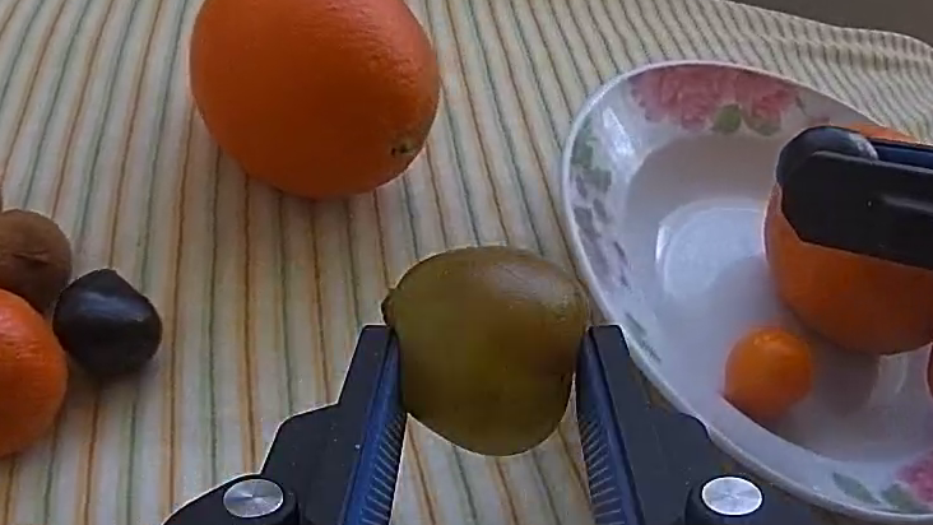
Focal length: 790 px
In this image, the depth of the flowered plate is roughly 9.9 inches.
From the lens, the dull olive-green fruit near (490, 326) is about 4.0 inches away.
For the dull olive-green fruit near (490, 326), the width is 1.0 inches.
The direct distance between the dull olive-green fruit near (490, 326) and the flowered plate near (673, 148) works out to 6.4 inches.
